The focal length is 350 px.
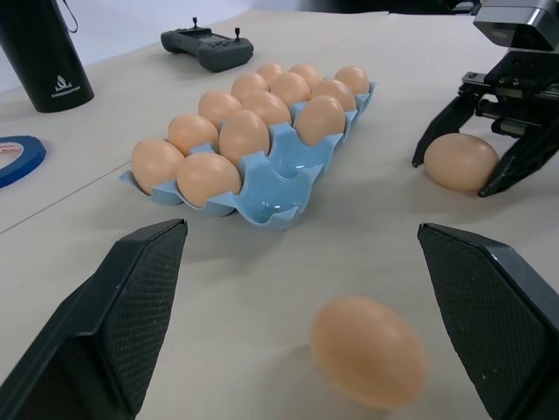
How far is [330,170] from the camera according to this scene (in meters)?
0.271

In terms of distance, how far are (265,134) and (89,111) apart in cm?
28.8

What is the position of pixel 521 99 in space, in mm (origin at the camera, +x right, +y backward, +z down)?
(164, -232, -78)

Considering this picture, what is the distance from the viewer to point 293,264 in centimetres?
19.5

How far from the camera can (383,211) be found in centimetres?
22.6

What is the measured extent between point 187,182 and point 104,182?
4.51 inches

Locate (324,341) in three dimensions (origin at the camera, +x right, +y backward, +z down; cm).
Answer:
(1.6, -13.0, 4.9)

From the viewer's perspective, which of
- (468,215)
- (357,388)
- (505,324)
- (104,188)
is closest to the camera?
(505,324)

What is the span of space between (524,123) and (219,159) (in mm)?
209

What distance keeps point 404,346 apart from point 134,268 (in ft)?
0.327

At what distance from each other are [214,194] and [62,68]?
1.105 ft

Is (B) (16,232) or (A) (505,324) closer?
(A) (505,324)

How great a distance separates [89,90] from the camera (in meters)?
0.438

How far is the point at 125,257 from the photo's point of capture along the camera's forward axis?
70mm

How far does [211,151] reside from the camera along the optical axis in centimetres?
23.8

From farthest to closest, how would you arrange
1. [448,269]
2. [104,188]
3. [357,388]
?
1. [104,188]
2. [357,388]
3. [448,269]

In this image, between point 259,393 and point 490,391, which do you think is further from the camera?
point 259,393

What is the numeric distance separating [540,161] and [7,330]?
1.074 ft

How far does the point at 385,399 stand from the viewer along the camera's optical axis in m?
0.118

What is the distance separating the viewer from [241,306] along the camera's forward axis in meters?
0.174

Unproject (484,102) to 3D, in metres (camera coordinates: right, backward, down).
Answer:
(0.154, -0.260, -0.084)

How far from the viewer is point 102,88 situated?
46.8 cm

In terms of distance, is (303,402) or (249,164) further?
(249,164)
